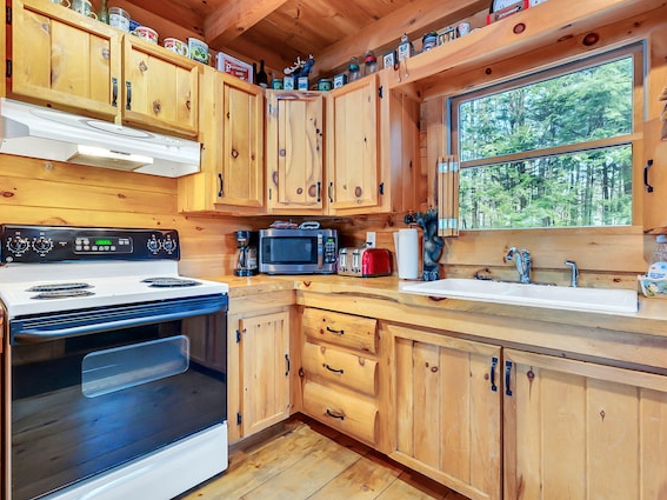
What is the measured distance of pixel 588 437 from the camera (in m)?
1.14

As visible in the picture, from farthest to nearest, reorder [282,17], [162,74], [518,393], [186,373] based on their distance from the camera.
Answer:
1. [282,17]
2. [162,74]
3. [186,373]
4. [518,393]

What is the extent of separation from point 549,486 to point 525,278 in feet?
2.83

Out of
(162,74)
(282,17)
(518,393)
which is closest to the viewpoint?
(518,393)

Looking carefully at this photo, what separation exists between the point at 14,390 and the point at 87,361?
0.20m

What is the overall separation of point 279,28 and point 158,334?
80.8 inches

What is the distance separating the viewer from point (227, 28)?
2175 mm

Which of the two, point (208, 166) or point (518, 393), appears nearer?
point (518, 393)

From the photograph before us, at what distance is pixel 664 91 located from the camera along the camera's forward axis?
126cm

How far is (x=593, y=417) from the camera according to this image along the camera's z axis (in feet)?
3.69

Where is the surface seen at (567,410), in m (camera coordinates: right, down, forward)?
(0.78, 0.53, 1.18)

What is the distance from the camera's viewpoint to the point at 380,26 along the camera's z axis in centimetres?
230

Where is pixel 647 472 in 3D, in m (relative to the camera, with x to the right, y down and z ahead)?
(0.93, 0.66, 1.04)

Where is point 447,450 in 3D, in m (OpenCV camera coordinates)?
(0.47, 0.83, 1.47)

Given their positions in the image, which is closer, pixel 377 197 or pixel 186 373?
pixel 186 373

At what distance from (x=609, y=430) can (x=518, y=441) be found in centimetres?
30

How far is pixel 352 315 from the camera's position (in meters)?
1.81

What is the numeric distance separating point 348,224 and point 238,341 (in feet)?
3.73

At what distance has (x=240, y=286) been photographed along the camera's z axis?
1.81m

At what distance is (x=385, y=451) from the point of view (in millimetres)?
1691

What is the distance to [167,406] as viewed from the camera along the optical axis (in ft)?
4.92

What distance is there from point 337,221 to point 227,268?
2.73ft

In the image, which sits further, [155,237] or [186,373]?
[155,237]
